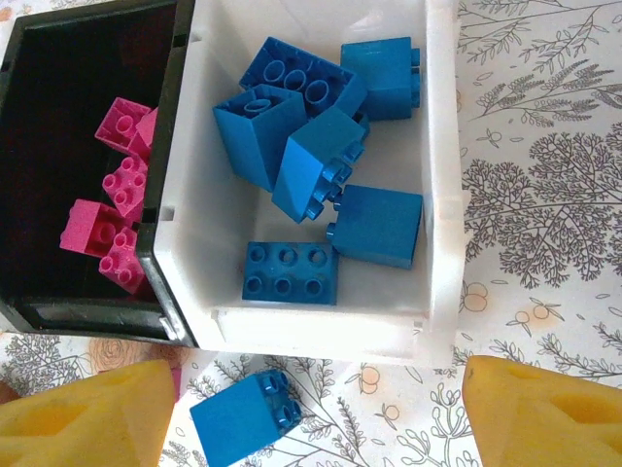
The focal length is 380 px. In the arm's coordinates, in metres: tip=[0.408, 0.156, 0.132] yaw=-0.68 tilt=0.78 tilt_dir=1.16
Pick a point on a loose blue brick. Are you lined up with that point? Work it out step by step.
Loose blue brick: pixel (242, 413)
Going straight down, the gripper lands at: (366, 366)
Error right in the image ≈ -0.059 m
Error up in the image ≈ -0.021 m
Image right, in the arm's axes = (cos(yaw), sin(yaw)) = (cos(-0.68), sin(-0.68)) = (0.778, -0.629)
Image up, in the arm's axes = (-sin(yaw), cos(yaw)) = (0.629, 0.778)
Move = error right × image right + error up × image up = -0.059 × (0.778, -0.629) + (-0.021) × (0.629, 0.778) = (-0.059, 0.021) m
Target = tip + move = (0.408, 0.156) + (-0.059, 0.021) = (0.349, 0.177) m
Length of the move = √((-0.059)² + 0.021²) = 0.063 m
Lined up (within 0.02 m)? 0.063 ≥ 0.02, so no
